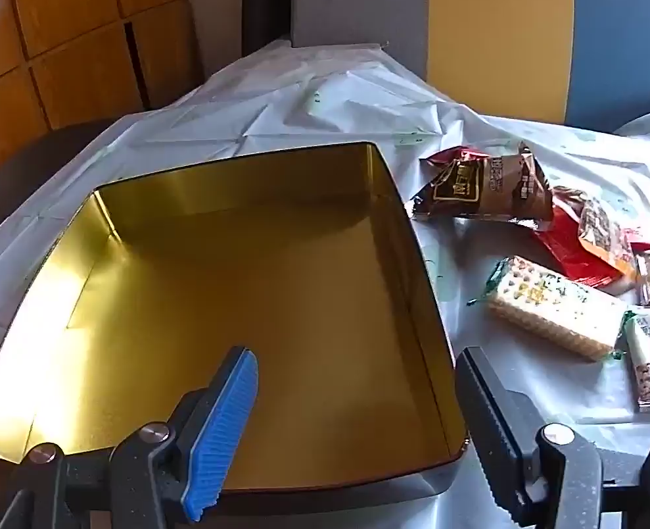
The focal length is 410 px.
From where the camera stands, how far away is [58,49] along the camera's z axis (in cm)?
74.2

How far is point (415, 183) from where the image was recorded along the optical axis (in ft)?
1.22

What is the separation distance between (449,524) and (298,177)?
279 mm

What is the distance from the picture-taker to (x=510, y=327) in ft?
0.80

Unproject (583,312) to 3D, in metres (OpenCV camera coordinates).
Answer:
(0.165, 0.033, 0.219)

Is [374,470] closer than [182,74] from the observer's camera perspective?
Yes

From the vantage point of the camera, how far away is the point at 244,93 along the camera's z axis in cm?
66.8

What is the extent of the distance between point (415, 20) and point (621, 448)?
968 mm

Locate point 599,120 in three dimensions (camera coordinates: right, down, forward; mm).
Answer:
(687, -359, 799)

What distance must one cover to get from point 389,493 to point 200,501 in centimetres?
11.3

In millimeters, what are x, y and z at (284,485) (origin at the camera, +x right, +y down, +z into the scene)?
(-23, 116, 188)

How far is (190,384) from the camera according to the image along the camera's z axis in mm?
241

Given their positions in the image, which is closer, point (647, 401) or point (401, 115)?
point (647, 401)

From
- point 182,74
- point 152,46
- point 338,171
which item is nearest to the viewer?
point 338,171

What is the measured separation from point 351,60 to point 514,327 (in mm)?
724

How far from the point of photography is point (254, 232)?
0.34 meters

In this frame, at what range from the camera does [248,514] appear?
16.6 cm

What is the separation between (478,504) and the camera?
166 mm

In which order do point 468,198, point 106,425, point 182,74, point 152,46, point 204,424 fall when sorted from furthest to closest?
point 182,74, point 152,46, point 468,198, point 106,425, point 204,424

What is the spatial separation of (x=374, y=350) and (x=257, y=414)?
8.2 centimetres

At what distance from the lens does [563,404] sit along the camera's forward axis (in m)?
0.20

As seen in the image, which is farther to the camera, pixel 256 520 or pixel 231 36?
pixel 231 36

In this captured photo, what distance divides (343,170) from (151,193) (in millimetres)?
174
